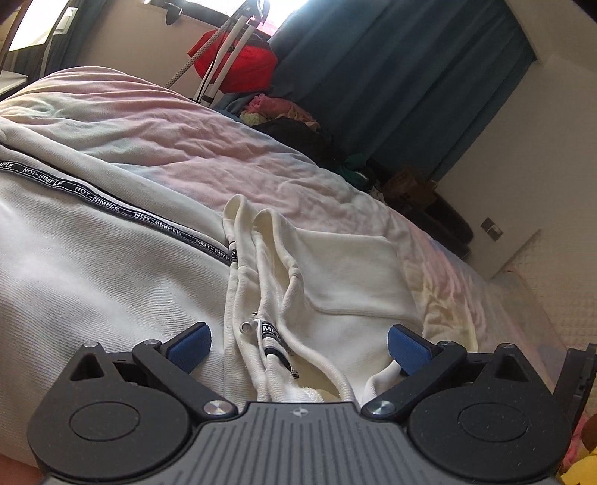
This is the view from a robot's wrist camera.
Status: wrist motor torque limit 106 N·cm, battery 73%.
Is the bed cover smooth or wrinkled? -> The bed cover is wrinkled.
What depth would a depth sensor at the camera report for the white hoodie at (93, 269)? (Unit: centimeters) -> about 13.3 centimetres
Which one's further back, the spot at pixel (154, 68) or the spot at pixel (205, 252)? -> the spot at pixel (154, 68)
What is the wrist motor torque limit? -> 106 N·cm
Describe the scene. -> A white garment with black-and-white lettered trim lies on a bed with a pastel, multicoloured cover, in front of a dark gripper with blue pads. Behind the bed are a dark blue curtain, a bright window, a red item and some piled clutter. The view is tilted, with a pale wall on the right.
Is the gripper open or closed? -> Open
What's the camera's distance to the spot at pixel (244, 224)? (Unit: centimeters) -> about 25.8 centimetres
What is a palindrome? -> A palindrome is a word or phrase that reads the same forwards and backwards, such as "level".
